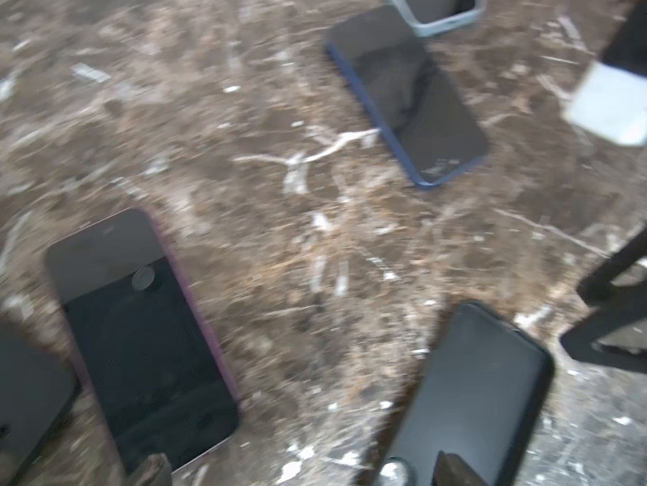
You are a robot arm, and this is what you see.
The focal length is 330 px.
Prompt: In a mirrored copy of this image, which would be further left, the blue-edged phone near (435, 137) or the maroon-edged phone near (153, 366)?
Response: the blue-edged phone

Prompt: Suppose the robot spins its wrist half a turn around the camera's viewing axis. Would the blue-edged phone near (435, 137) then appear left or right of the maroon-edged phone near (153, 366)?
Response: left

Prompt: Tapping the black phone case near (474, 407) on its right edge sends it which way, toward the centre or away from the centre of the image?
Response: toward the centre

